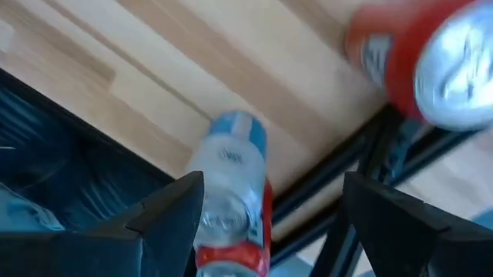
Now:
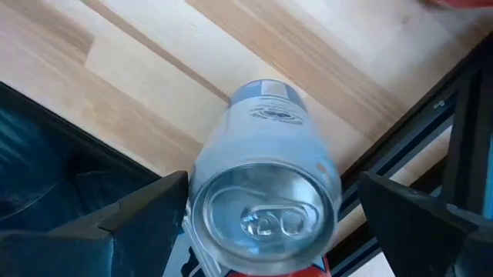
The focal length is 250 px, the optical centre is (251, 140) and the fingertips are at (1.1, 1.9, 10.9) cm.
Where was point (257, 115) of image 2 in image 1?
[221, 155]
